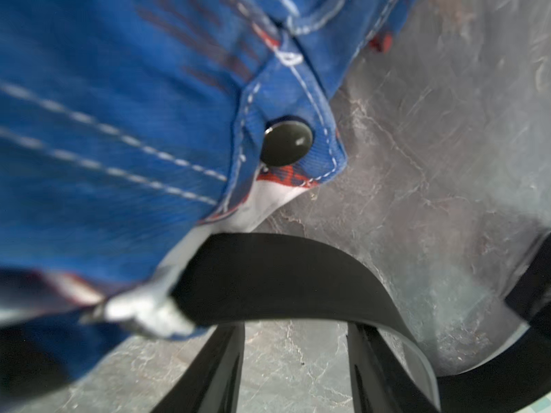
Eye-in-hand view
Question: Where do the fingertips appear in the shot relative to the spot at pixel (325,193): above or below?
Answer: Below

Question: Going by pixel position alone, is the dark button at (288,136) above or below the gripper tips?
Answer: Above

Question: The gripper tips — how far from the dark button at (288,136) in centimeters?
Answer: Roughly 7.4 centimeters

